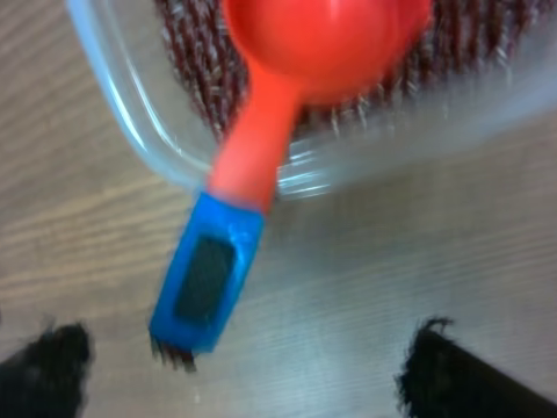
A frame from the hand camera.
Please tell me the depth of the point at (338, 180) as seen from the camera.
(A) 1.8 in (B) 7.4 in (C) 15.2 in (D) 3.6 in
B

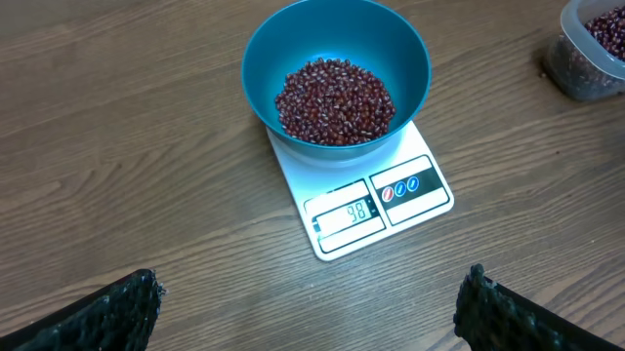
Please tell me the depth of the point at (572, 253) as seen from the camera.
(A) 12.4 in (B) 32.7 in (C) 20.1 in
A

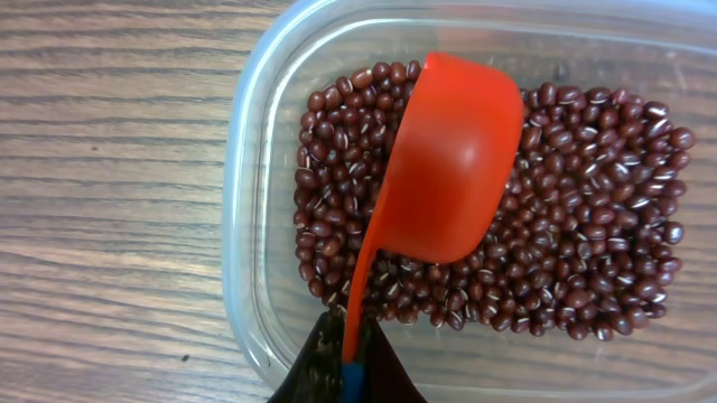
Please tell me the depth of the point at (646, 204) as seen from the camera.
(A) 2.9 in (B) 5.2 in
B

